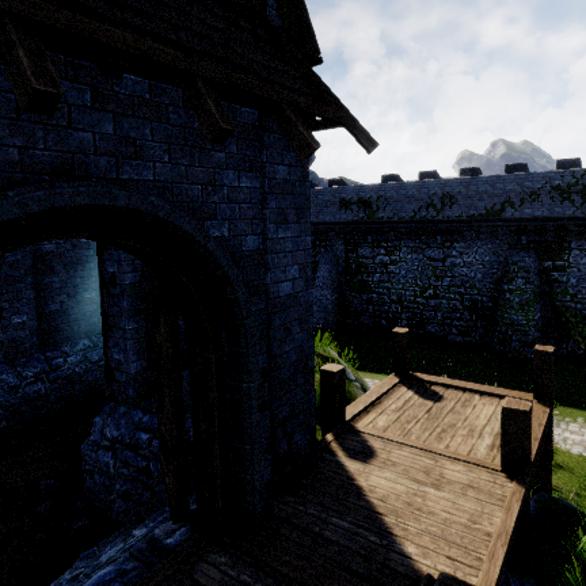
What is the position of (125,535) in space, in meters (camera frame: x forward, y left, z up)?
(6.43, 2.28, -3.29)

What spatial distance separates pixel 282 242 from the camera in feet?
18.2

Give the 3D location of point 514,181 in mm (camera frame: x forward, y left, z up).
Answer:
(23555, -12647, 6413)

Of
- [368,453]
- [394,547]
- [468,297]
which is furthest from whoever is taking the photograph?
[468,297]

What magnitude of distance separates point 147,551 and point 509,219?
80.8ft

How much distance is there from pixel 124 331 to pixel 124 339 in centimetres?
14

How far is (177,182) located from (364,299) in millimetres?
27822

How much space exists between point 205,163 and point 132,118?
2.87 feet

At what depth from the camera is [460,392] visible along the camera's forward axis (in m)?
9.21

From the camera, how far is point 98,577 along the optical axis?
4.87 metres

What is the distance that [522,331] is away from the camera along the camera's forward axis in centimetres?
2344

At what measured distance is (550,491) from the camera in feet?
28.2

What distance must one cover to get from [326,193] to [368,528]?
27.9 meters

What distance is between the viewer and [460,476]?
611 cm

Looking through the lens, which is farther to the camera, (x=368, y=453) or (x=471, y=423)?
(x=471, y=423)

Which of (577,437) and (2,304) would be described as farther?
(577,437)

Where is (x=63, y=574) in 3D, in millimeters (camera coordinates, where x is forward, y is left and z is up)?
(6343, 3045, -3715)

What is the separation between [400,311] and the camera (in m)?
29.7

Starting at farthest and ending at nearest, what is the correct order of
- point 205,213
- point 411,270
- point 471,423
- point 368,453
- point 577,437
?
point 411,270 > point 577,437 > point 471,423 > point 368,453 > point 205,213

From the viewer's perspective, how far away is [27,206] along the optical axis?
2999 millimetres

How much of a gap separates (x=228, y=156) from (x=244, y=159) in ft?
0.85

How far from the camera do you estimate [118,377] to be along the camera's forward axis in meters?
7.73

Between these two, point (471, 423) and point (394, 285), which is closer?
point (471, 423)
